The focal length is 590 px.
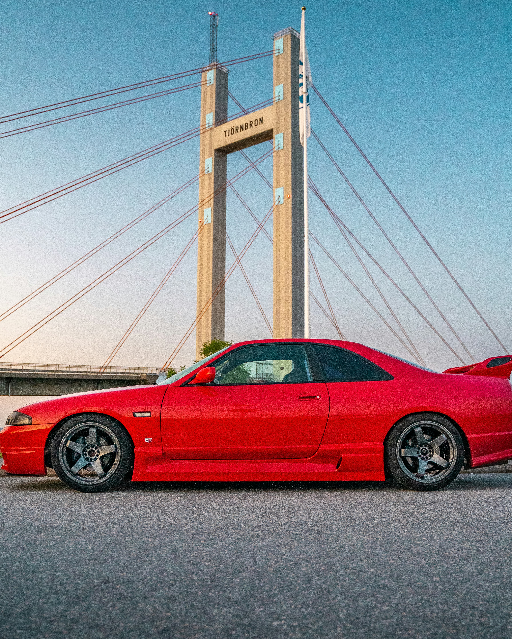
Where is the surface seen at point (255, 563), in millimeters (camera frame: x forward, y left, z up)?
(2808, 1, -1149)

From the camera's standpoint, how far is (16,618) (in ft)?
6.92

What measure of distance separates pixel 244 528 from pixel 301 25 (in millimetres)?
15791

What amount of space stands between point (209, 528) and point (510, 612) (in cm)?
184

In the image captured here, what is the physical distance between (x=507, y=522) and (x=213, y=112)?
38411mm

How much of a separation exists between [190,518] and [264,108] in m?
35.5

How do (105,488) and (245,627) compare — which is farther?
(105,488)

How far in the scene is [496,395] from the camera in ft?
16.9

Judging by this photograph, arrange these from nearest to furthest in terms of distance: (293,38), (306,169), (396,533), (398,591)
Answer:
1. (398,591)
2. (396,533)
3. (306,169)
4. (293,38)

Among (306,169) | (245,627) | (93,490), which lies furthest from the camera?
(306,169)

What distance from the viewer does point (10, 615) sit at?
7.00ft

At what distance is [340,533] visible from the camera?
3.41 meters

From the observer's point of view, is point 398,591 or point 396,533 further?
point 396,533

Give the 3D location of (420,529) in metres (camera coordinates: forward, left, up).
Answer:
(3.50, -0.97, -1.24)

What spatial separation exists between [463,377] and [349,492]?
1419 mm

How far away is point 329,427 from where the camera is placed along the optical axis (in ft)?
16.1

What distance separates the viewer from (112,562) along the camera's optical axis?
2821 mm

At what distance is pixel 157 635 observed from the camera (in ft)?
6.46

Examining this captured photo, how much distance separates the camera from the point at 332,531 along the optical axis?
347 cm

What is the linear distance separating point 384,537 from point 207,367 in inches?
90.9

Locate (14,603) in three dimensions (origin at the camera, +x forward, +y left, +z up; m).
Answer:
(2.25, 0.91, -1.07)

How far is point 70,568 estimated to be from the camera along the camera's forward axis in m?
2.73

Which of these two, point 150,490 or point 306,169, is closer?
point 150,490
